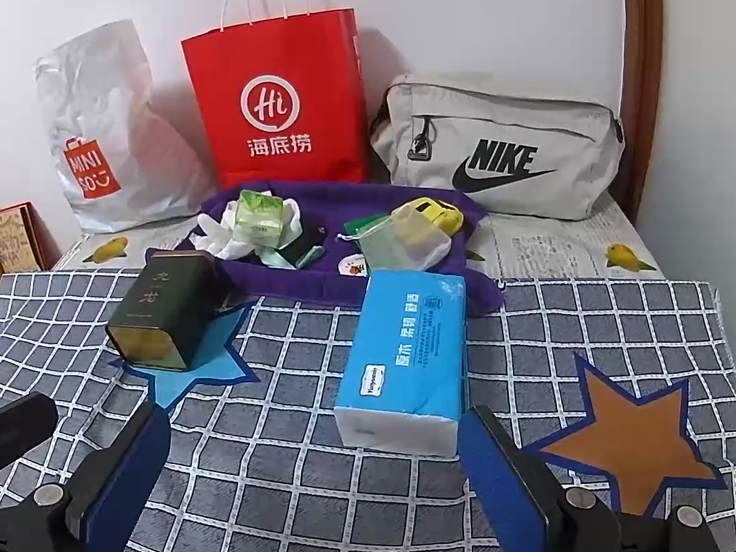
The width across the green packet at [257, 223] works out to 5.5 cm.
The blue tissue pack at [399, 397] is roughly 8.6 cm across.
Relative to the camera, the blue tissue pack at [399, 397] sits at a depth of 27.9 cm.
